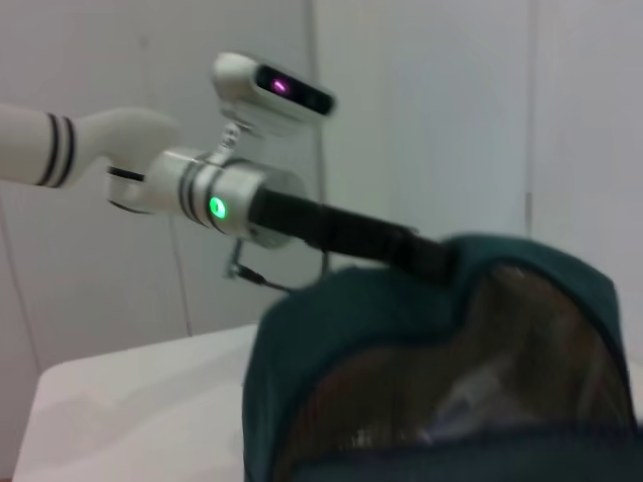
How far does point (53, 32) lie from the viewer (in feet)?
4.221

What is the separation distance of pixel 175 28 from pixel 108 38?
0.458 feet

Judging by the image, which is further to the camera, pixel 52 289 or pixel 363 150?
pixel 52 289

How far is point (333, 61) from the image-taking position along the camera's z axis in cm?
123.9

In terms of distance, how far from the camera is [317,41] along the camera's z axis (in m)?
1.314

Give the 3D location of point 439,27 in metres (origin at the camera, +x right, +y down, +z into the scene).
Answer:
(0.161, -0.289, 0.835)

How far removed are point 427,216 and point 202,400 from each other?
504mm

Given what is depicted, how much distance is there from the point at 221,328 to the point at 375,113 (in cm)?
71.1

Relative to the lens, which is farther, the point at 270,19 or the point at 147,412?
the point at 270,19

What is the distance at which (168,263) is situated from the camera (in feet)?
4.777

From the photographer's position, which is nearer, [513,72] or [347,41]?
[513,72]

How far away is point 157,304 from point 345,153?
595 millimetres

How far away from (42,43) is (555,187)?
1089 millimetres

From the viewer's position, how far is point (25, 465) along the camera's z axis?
54.2 centimetres

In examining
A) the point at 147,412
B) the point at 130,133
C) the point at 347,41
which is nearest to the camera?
the point at 130,133

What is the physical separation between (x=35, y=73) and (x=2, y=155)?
97.1 cm

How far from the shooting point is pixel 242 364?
2.245ft

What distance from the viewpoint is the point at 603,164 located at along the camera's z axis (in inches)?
24.12

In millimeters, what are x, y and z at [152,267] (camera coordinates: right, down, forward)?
(-398, 63, 1451)

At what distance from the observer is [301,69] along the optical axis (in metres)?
1.386

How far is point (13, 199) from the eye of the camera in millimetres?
1357

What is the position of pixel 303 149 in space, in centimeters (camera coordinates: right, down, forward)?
(-4.3, -21.5, 143.7)

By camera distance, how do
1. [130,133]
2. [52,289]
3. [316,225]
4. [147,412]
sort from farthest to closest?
[52,289] → [147,412] → [130,133] → [316,225]
